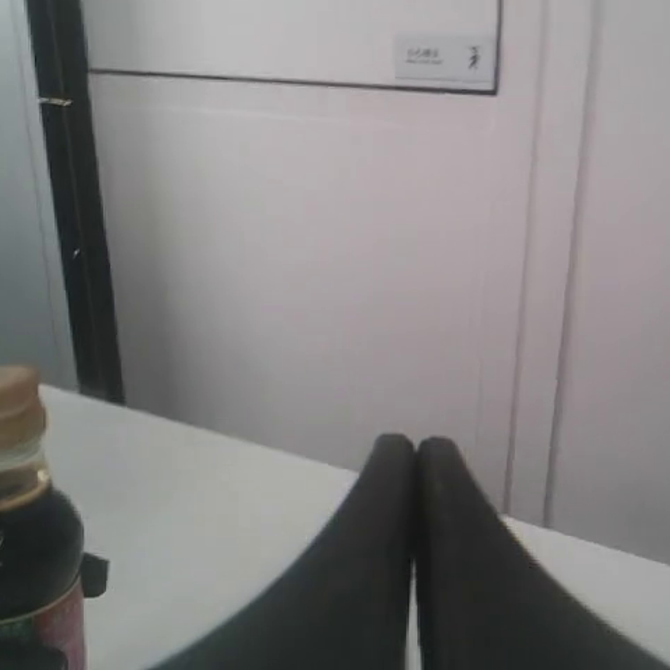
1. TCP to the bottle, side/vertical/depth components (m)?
Left by 0.175 m, down by 0.131 m, forward by 0.161 m
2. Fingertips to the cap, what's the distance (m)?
About 0.253 m
